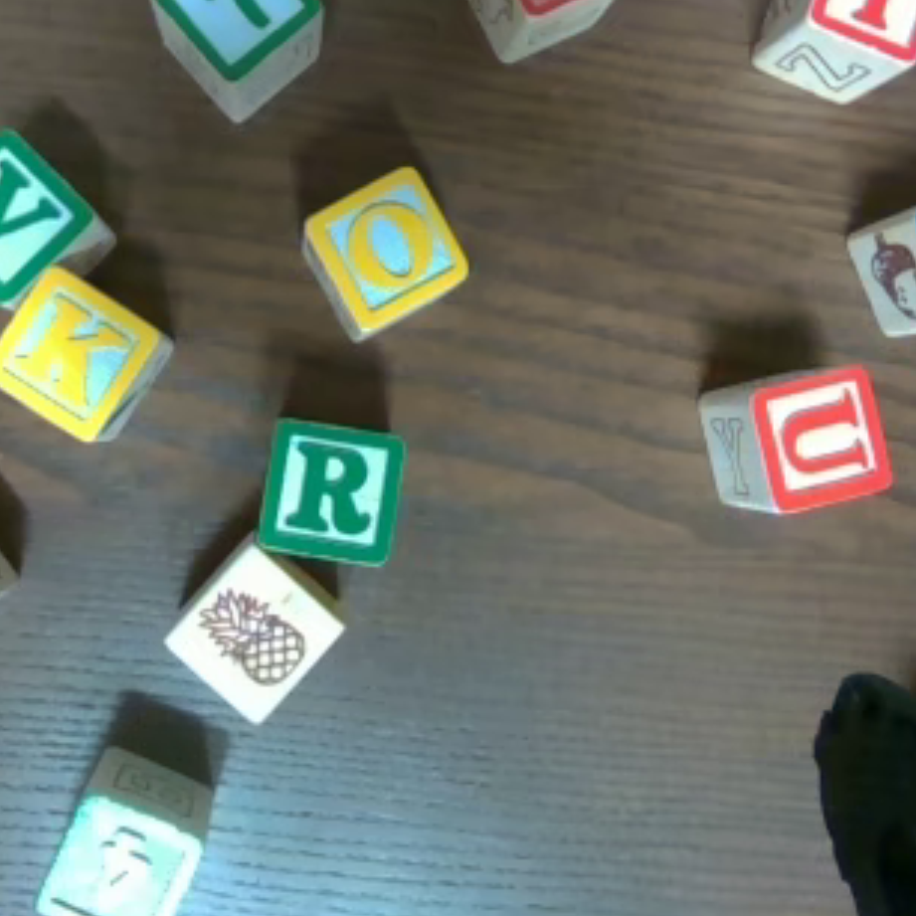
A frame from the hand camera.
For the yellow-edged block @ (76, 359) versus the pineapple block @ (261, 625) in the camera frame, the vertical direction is up.
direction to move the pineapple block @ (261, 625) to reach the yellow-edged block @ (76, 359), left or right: left
